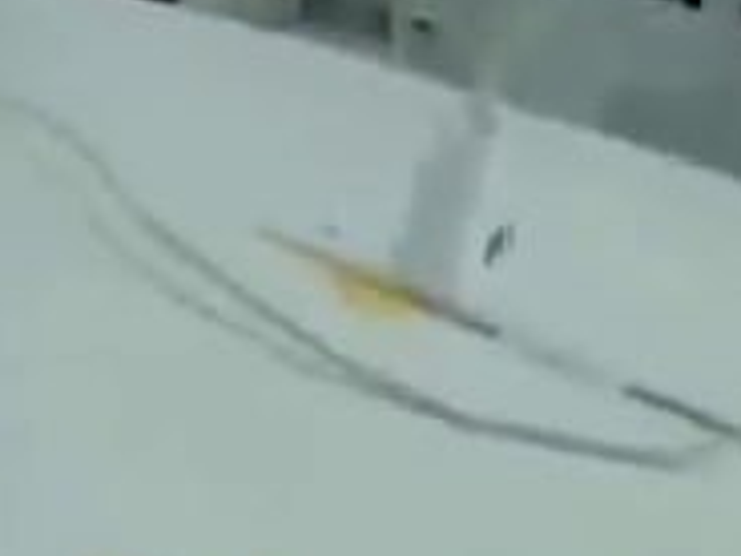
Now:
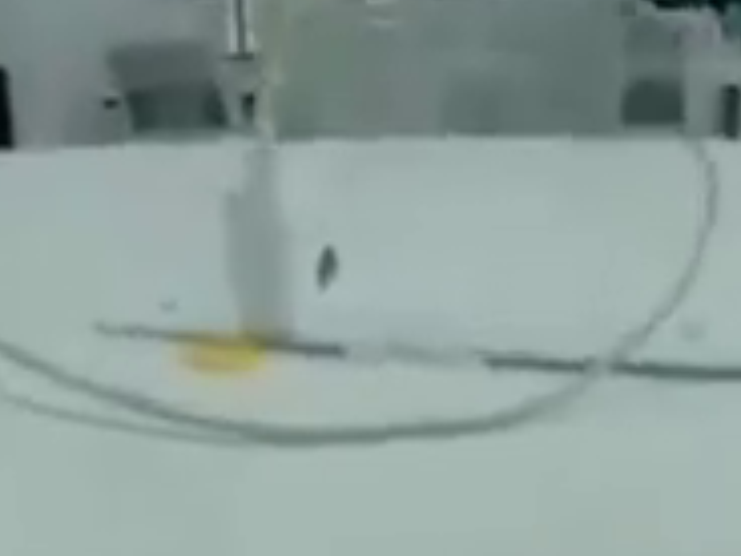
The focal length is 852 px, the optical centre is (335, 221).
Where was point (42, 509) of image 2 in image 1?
[171, 410]
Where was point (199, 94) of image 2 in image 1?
[370, 6]
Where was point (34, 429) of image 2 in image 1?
[174, 318]
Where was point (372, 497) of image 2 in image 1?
[502, 499]
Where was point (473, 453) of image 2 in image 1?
[602, 483]
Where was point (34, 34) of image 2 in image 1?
out of view
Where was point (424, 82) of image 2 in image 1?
[603, 74]
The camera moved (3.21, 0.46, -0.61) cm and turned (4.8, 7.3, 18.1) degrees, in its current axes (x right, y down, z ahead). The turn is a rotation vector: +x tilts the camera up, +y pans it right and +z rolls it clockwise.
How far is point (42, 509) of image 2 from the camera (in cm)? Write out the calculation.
Match in image 1: (171, 410)
Lens distortion: too large to triangulate
Depth ≈ 22.4 cm
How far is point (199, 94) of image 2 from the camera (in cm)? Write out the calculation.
Match in image 1: (370, 6)
Lens distortion: small
Without the rotation = (370, 6) rotated by (-4.8, -7.3, -18.1) degrees = (206, 95)
Shift in x = 206 - 199 = 7 px, too small to triangulate
Depth ≈ 260.2 cm
